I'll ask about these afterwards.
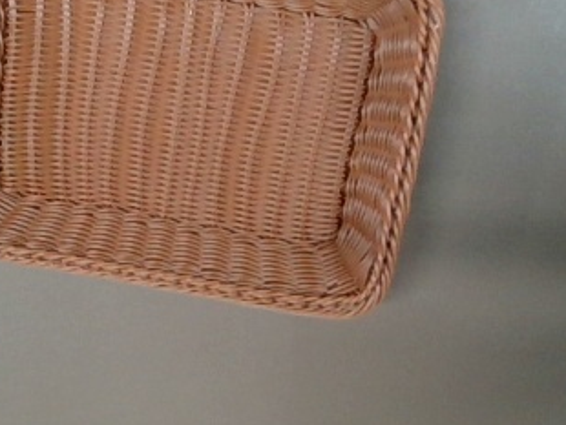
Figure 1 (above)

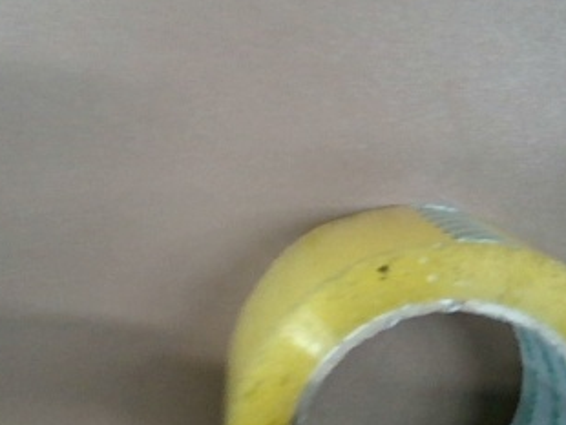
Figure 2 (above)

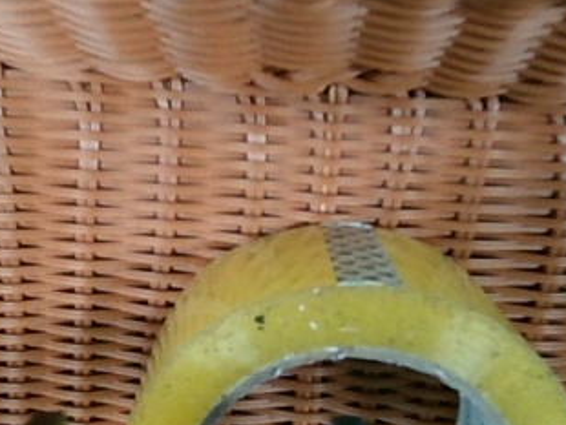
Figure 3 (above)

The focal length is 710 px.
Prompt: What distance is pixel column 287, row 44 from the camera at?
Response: 17.0 cm

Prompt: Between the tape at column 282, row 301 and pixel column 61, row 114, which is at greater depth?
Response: pixel column 61, row 114

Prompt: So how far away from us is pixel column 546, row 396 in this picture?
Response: 16.4 cm

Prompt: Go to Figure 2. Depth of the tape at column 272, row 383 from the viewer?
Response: 15.8 cm

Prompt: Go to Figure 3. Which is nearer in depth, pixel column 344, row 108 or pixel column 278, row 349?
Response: pixel column 278, row 349

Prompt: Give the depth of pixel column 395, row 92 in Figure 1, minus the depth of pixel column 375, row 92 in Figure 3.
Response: 30.2 cm

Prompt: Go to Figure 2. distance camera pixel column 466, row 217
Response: 19.6 cm

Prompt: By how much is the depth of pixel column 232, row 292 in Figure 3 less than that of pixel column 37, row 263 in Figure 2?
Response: 3.4 cm

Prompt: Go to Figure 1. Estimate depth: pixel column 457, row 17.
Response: 51.6 cm

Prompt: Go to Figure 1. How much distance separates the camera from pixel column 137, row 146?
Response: 54.0 cm

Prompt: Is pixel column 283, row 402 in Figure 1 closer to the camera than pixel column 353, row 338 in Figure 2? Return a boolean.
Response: false

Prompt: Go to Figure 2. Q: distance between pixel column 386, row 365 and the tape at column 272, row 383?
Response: 6.5 cm

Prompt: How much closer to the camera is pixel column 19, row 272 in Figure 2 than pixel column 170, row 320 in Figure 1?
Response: 37.2 cm

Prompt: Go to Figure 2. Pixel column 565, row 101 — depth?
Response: 20.3 cm

